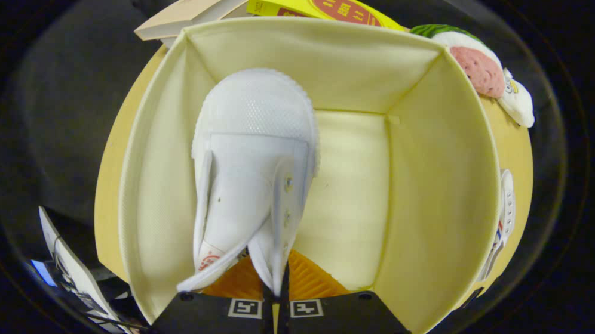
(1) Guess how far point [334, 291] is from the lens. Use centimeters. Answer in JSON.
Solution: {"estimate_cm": 7.4}
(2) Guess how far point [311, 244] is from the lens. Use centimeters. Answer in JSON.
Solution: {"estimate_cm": 20.6}
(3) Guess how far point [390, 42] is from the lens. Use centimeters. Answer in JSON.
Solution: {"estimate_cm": 9.5}
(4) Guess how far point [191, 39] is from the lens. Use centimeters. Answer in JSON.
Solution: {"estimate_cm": 9.1}
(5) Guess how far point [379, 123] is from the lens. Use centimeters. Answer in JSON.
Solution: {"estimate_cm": 24.0}
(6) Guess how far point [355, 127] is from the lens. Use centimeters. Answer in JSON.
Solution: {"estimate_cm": 23.6}
